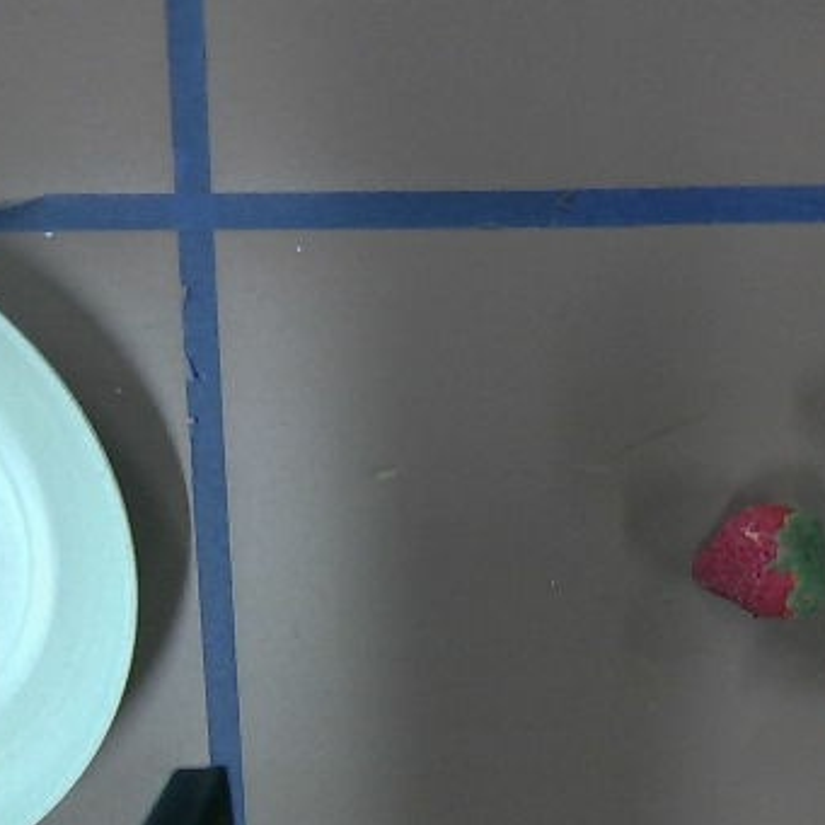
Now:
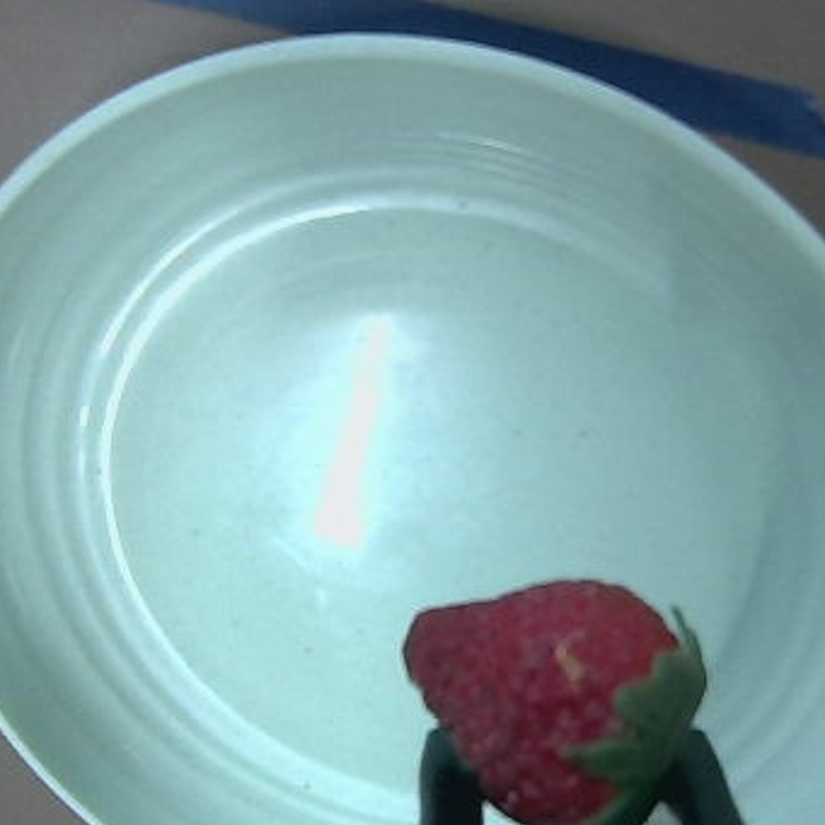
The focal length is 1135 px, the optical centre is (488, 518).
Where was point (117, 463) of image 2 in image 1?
out of view
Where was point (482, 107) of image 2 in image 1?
out of view
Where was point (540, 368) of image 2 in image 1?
out of view
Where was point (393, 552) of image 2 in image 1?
out of view
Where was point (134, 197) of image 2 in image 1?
out of view
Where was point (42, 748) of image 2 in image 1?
out of view
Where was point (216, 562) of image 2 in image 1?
out of view
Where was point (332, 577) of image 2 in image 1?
out of view
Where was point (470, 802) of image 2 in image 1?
on the gripper
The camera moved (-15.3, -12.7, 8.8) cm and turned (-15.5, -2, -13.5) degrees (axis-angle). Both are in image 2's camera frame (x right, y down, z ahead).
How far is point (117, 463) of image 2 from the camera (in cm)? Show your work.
Match in image 1: out of view, so can't triangulate
Depth by eye: about 22.9 cm
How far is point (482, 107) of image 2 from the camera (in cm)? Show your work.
Match in image 1: out of view, so can't triangulate
Depth by eye: about 17.7 cm
